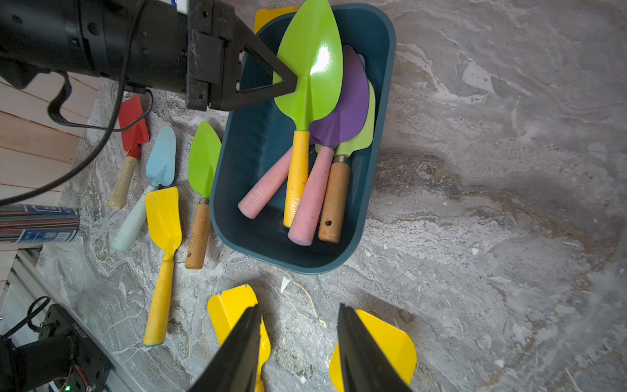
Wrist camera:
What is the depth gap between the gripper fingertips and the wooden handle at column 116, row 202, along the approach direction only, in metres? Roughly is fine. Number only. 0.24
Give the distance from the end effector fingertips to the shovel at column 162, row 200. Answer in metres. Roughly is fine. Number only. 0.32
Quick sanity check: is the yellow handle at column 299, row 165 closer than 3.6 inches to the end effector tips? nope
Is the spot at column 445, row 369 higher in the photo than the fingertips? nope
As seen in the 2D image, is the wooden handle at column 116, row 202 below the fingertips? nope
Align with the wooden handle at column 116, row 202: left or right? left
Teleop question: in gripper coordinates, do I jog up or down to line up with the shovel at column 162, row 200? down
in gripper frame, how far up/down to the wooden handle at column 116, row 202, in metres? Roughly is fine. down by 0.08
